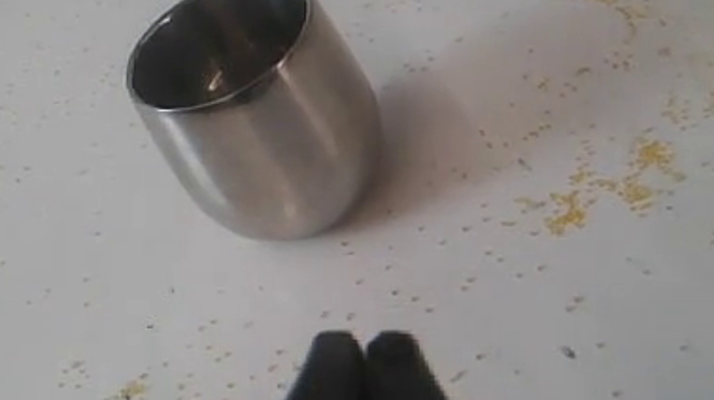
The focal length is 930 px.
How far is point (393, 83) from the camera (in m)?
0.37
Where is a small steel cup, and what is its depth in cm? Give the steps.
Pixel: (250, 91)
Edge pixels: (173, 166), (351, 55)
Size in the image = sqrt((351 - 173)^2 + (166 - 55)^2) = 210 px
Real size: about 6.8 cm
Distance from the camera = focal length * real size / size in the image = 930 * 6.8 / 210 = 30.1 cm
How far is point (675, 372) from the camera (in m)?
0.25
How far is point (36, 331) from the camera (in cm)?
34.9
